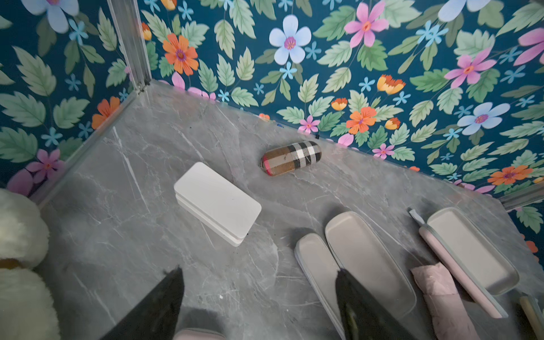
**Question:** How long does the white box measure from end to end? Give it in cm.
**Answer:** 14.0

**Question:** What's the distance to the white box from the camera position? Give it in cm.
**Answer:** 31.2

